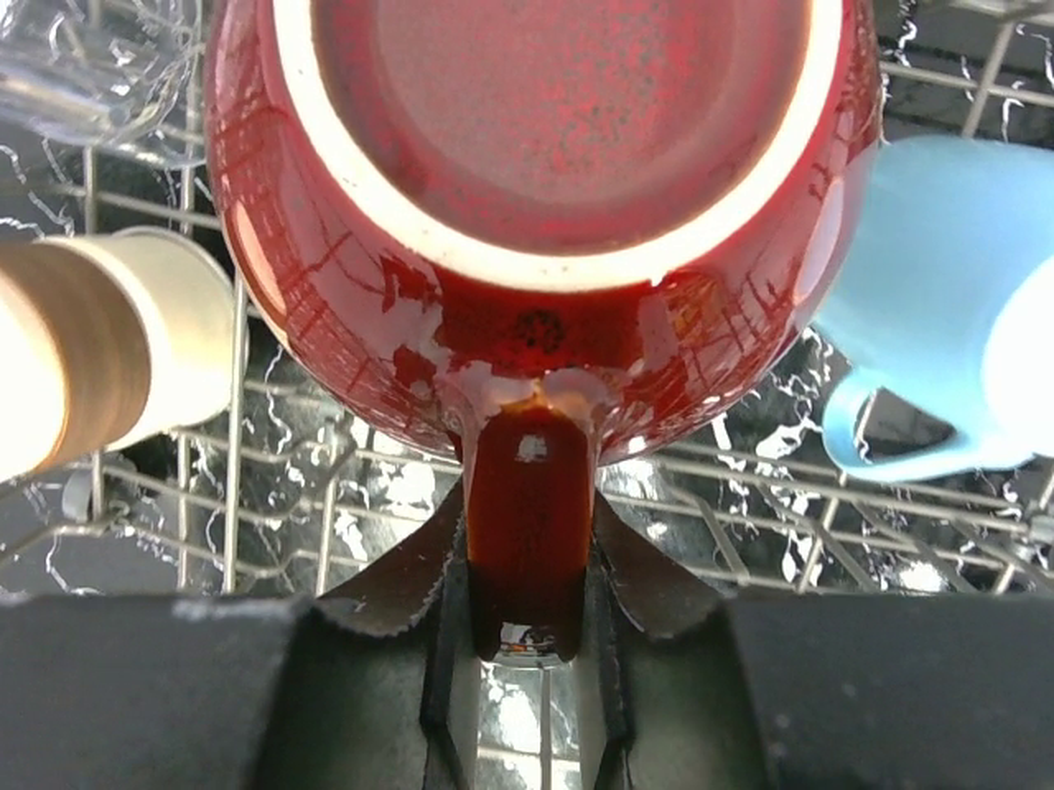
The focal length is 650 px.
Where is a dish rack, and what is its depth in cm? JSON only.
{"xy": [313, 511], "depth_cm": 13.0}
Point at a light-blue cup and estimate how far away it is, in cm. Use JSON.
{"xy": [939, 305], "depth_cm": 16.8}
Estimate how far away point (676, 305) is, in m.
0.09
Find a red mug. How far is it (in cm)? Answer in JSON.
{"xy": [536, 229], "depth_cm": 8.2}
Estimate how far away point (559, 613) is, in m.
0.10
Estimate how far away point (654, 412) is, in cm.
10.9
